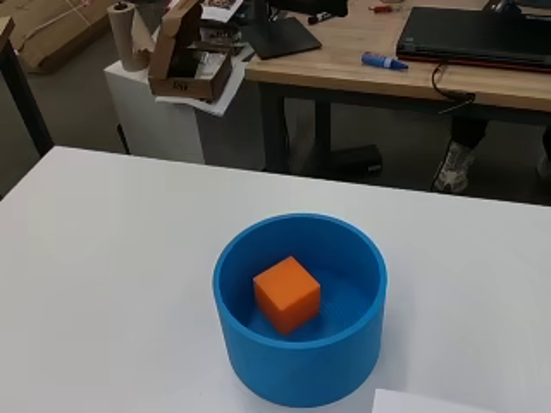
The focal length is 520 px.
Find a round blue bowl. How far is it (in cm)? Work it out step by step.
Position in the image: (241, 343)
Endpoints: (217, 310), (383, 310)
Apparent span = 383 - 217 = 166 px
Physical span ≈ 14.7 cm
Distance = focal length * physical span / apparent span = 520 * 14.7 / 166 = 46.0 cm
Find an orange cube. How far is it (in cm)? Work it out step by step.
Position in the image: (288, 293)
Endpoints: (268, 268), (306, 319)
Apparent span = sqrt((306 - 268)^2 + (319 - 268)^2) = 64 px
Physical span ≈ 6.8 cm
Distance = focal length * physical span / apparent span = 520 * 6.8 / 64 = 55.2 cm
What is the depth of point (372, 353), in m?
0.502
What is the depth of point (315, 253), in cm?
58.0
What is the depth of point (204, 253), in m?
0.657
